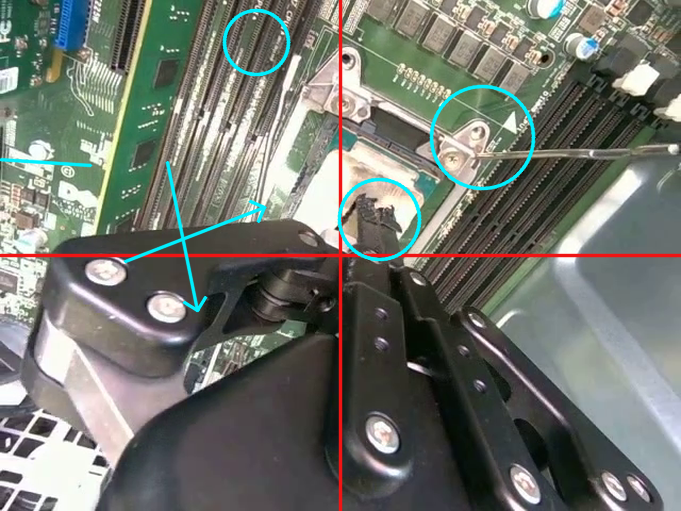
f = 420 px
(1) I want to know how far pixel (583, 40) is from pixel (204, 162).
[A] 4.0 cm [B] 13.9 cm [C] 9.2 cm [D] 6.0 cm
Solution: [B]
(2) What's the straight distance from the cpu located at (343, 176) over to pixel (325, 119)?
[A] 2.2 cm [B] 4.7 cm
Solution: [A]
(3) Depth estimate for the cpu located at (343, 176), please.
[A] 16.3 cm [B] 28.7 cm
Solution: [A]
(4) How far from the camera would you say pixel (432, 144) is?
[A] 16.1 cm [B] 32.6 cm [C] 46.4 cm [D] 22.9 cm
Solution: [A]
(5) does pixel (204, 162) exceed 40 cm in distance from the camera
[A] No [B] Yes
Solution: [A]
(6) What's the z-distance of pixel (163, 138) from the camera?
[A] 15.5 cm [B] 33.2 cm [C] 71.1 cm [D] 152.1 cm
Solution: [A]
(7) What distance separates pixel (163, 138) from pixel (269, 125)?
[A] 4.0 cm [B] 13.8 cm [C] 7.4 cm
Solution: [A]
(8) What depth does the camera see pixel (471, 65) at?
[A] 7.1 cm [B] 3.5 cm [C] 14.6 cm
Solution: [C]
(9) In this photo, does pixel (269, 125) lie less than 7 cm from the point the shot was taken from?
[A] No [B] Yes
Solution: [A]
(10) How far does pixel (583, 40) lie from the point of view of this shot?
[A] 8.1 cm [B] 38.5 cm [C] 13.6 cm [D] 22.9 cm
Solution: [C]
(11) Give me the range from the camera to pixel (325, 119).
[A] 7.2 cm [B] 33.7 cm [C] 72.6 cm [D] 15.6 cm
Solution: [D]
